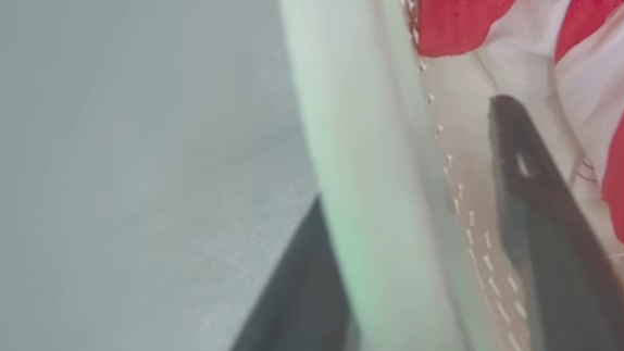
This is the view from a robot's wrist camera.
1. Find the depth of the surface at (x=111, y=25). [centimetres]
24.0 centimetres.
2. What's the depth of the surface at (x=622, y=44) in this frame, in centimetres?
17.1 centimetres.
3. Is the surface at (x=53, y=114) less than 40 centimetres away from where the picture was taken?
Yes.
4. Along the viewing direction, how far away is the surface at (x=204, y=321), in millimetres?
254 millimetres.
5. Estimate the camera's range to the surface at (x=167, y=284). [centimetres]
25.3 centimetres.
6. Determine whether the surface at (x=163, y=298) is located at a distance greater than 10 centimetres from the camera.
Yes.
